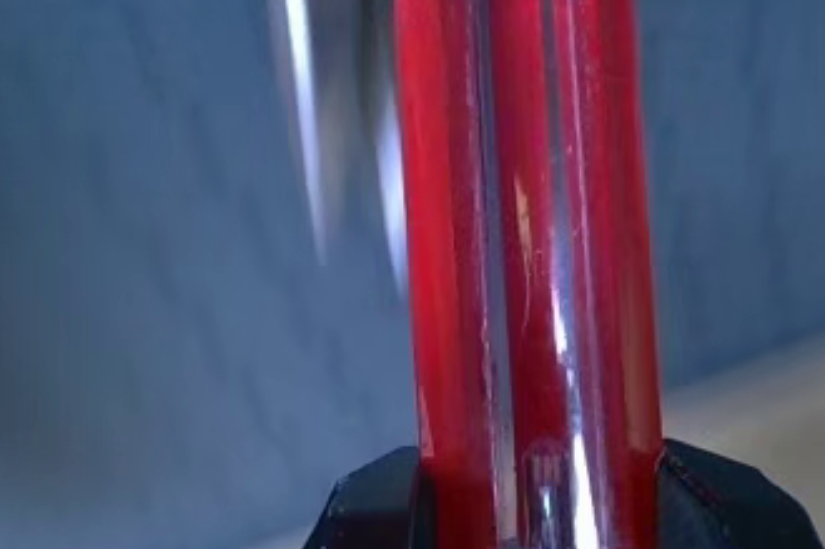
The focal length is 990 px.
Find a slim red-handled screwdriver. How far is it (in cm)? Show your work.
Pixel: (517, 48)
Opposite edges: (422, 445), (657, 431)
Size in the image = sqrt((657 - 422)^2 + (445 - 431)^2) = 235 px
Physical size ≈ 2.2 cm
Distance = focal length * physical size / size in the image = 990 * 2.2 / 235 = 9.3 cm
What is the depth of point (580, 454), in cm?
9.0
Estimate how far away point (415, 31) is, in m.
0.094
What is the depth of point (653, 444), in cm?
9.3
